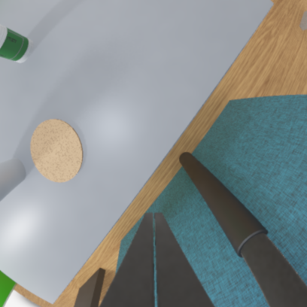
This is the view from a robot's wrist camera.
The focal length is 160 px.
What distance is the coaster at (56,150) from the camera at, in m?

0.212m

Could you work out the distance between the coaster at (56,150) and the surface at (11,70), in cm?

18.8cm

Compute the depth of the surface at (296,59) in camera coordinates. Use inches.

30.9in

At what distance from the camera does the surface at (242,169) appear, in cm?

47.2cm

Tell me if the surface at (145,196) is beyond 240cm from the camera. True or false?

false

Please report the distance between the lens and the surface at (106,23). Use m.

0.173m

